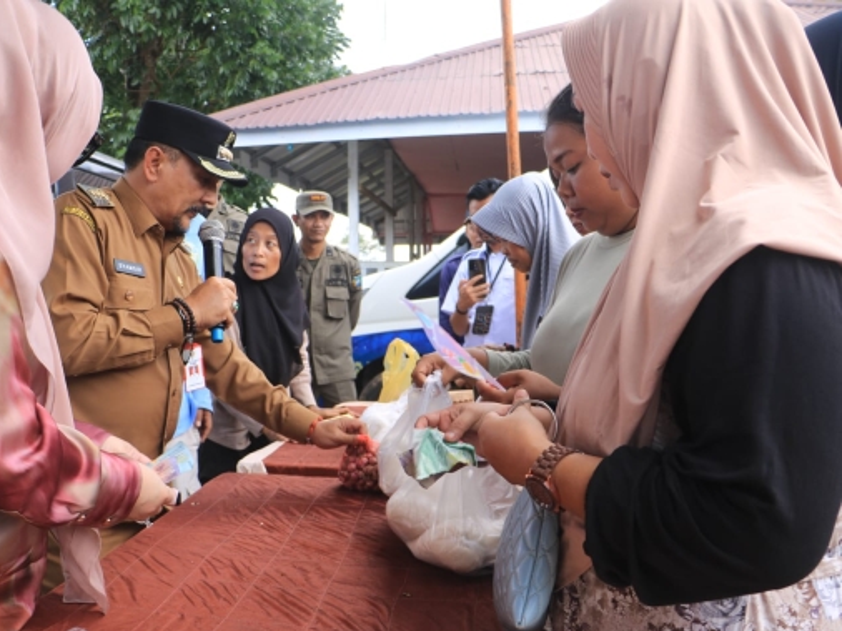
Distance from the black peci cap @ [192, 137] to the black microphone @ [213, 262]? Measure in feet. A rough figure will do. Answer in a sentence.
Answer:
The distance is about 1 ft.
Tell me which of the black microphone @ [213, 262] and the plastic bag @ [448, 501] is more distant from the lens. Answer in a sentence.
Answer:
It's the black microphone.
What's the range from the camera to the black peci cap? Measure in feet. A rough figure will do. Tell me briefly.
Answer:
6 ft from the camera.
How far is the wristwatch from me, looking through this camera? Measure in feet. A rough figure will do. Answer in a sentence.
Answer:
The camera is 4 ft from the wristwatch.
